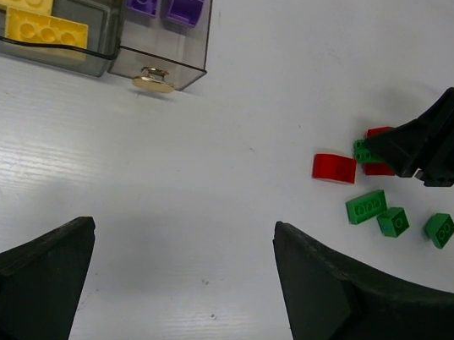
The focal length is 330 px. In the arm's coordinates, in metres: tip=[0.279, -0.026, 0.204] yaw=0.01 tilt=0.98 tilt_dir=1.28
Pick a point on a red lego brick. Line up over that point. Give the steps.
Red lego brick: at (331, 167)
Spot straight below the gripper: (110, 212)
Gap right in the image ≈ 0.265 m
Gap up in the image ≈ 0.054 m
Image right, in the arm's axes = (cos(yaw), sin(yaw)) = (cos(0.01), sin(0.01)) = (1.000, 0.010)
Image up, in the arm's axes = (-sin(yaw), cos(yaw)) = (-0.010, 1.000)
Move = gap right * image right + gap up * image up = 0.265 * (1.000, 0.010) + 0.054 * (-0.010, 1.000) = (0.264, 0.057) m
New position = tip + move = (0.279, -0.026) + (0.264, 0.057) = (0.543, 0.031) m
Distance to move = sqrt(0.264^2 + 0.057^2) = 0.270 m
Already lined up (within 0.02 m)? 0.270 >= 0.02, so no
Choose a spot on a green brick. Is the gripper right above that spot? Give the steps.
Green brick: at (365, 207)
Spot straight below the gripper: (110, 212)
Gap right in the image ≈ 0.337 m
Gap up in the image ≈ 0.005 m
Image right, in the arm's axes = (cos(yaw), sin(yaw)) = (cos(0.01), sin(0.01)) = (1.000, 0.010)
Image up, in the arm's axes = (-sin(yaw), cos(yaw)) = (-0.010, 1.000)
Move = gap right * image right + gap up * image up = 0.337 * (1.000, 0.010) + 0.005 * (-0.010, 1.000) = (0.337, 0.008) m
New position = tip + move = (0.279, -0.026) + (0.337, 0.008) = (0.616, -0.018) m
Distance to move = sqrt(0.337^2 + 0.008^2) = 0.337 m
Lined up (within 0.02 m)? 0.337 >= 0.02, so no
